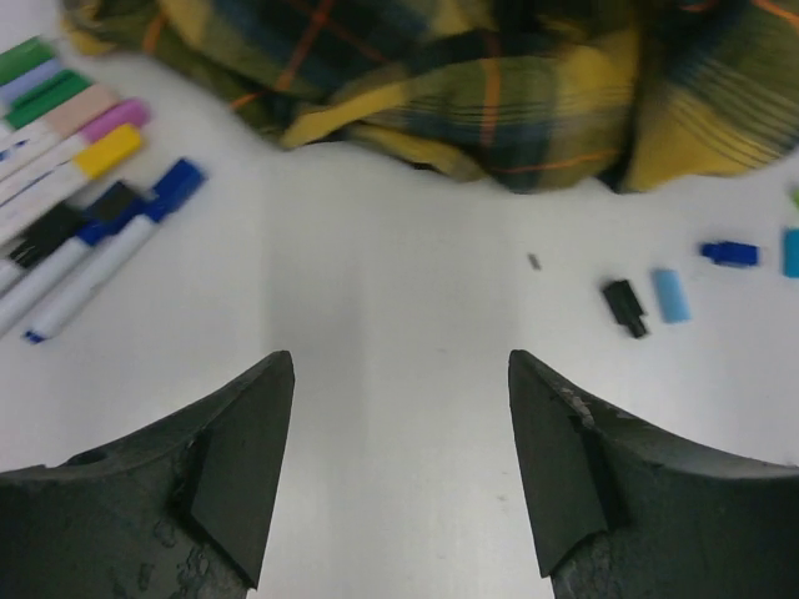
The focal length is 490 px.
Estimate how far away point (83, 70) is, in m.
0.23
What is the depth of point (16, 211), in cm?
20.8
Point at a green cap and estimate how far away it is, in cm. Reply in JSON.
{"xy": [31, 53], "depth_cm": 22.0}
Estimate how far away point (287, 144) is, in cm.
21.9
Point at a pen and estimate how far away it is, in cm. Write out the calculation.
Position in the image: (184, 177)
Opposite edges: (28, 340), (195, 167)
Span in pixels = sqrt((195 - 28)**2 + (340 - 167)**2) = 240 px
Real span ~ 10.4 cm
Depth = focal length * real span / span in pixels = 490 * 10.4 / 240 = 21.2 cm
